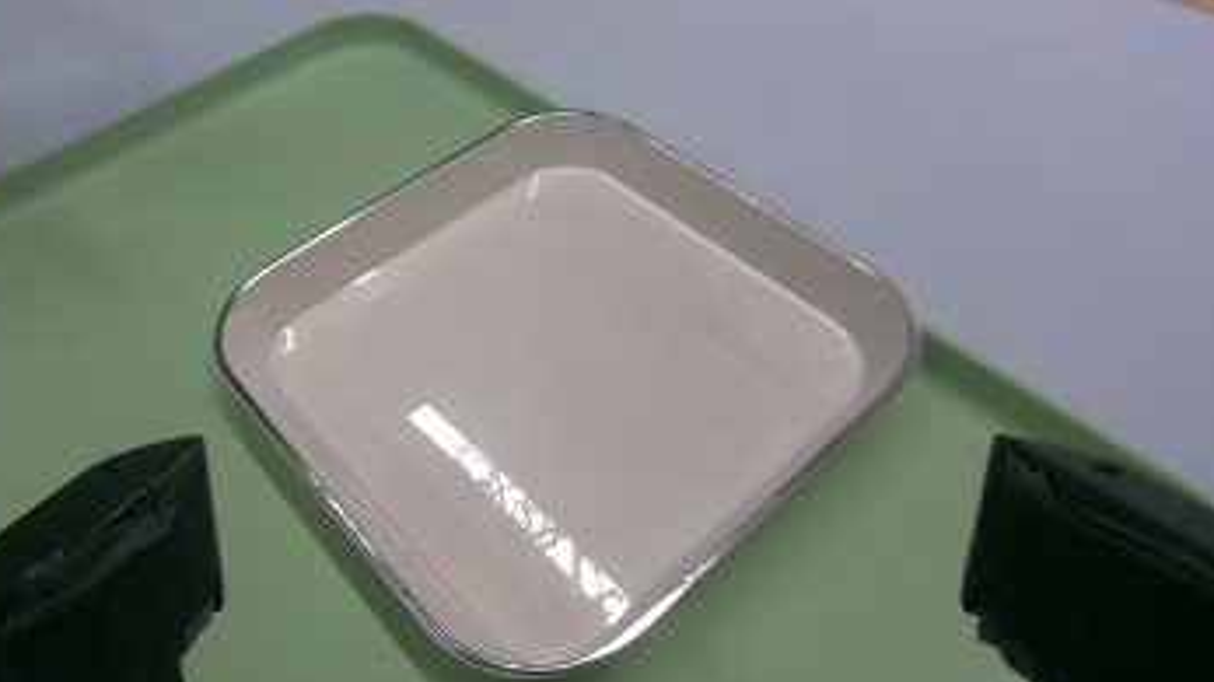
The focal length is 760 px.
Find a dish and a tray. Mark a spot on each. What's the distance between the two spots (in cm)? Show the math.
Dish: at (565, 379), depth ≈ 21.9 cm
Tray: at (8, 327), depth ≈ 25.1 cm
Difference in the image plane ≈ 18.4 cm
Depth difference = 25.1 − 21.9 = 3.2 cm
Straight-line distance = √(difference in the image plane² + depth difference²) = √(18.4² + 3.2²) = 18.7 cm
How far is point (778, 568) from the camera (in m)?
0.183
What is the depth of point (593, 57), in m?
0.314
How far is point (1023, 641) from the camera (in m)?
0.078
